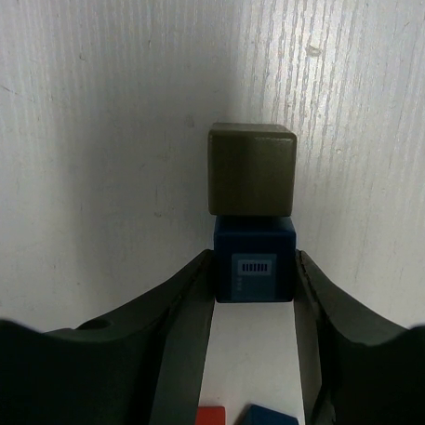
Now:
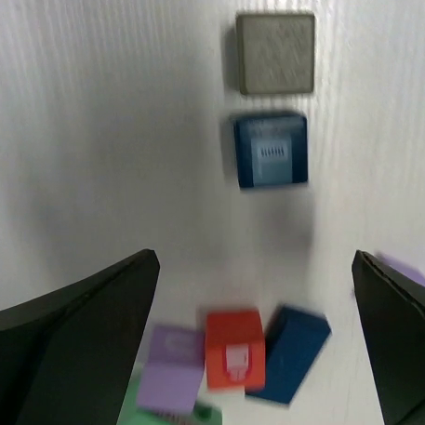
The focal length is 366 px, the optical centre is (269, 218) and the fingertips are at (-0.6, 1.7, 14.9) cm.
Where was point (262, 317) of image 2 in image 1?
[227, 419]
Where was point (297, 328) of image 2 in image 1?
out of view
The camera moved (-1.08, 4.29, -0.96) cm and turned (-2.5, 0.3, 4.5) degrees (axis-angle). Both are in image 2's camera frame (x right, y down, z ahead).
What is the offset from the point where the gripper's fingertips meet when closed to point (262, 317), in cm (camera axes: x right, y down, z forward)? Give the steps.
Same point in image 1: (227, 419)
Lens distortion: small
Corrected for the turn = (227, 419) rotated by (2.5, -0.3, -4.5) degrees = (241, 401)
Shift in y = 401 − 317 = 84 px
Pixels from centre = 401 − 218 = 183 px
Depth = (focal length × move down − pixels from centre × move ahead) ÷ shift = (366 × 4.29 − 183 × (-0.96)) ÷ 84 = (1570.14 − (-175.68)) ÷ 84 = 1745.82 ÷ 84 = 20.8 cm
Right of the camera = (x − centre x) × depth ÷ focal length = (262 − 269) × 20.8 ÷ 366 = -0.4 cm
Down from the camera = (y − centre y) × depth ÷ focal length = (317 − 218) × 20.8 ÷ 366 = 5.6 cm
From the fingertips = (right, down, depth) − fingertips = (-0.4, 5.6, 20.8) − (-0.6, 1.7, 14.9) = (0.2, 3.9, 5.9) cm
Between the fingers? no
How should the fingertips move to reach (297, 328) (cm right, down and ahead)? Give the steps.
Same point in image 1: out of view, so can't triangulate
Depth ≈ 20.0 cm
Right of the camera = (x − centre x) × depth ÷ focal length = (297 − 269) × 20.0 ÷ 366 = 1.5 cm
Down from the camera = (y − centre y) × depth ÷ focal length = (328 − 218) × 20.0 ÷ 366 = 6.0 cm
From the fingertips = (right, down, depth) − fingertips = (1.5, 6.0, 20.0) − (-0.6, 1.7, 14.9) = (2.1, 4.3, 5.1) cm
Between the fingers? no
